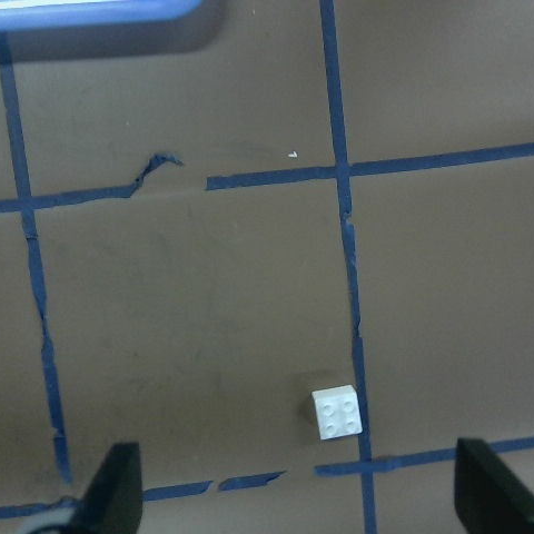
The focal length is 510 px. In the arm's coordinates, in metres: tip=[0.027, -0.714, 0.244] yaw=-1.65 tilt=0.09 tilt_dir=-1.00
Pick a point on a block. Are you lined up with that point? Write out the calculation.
Block: pixel (337, 403)
Going straight down, the gripper lands at: (252, 330)
Gap right in the image ≈ 0.061 m
Gap up in the image ≈ -0.053 m
Image right, in the arm's axes = (cos(yaw), sin(yaw)) = (cos(-1.65), sin(-1.65)) = (-0.079, -0.997)
Image up, in the arm's axes = (-sin(yaw), cos(yaw)) = (0.997, -0.079)
Move = gap right * image right + gap up * image up = 0.061 * (-0.079, -0.997) + (-0.053) * (0.997, -0.079) = (-0.058, -0.057) m
Goal = tip + move = (0.027, -0.714) + (-0.058, -0.057) = (-0.031, -0.771) m
Distance to move = sqrt((-0.058)^2 + (-0.057)^2) = 0.081 m
Lined up (within 0.02 m)? 0.081 >= 0.02, so no
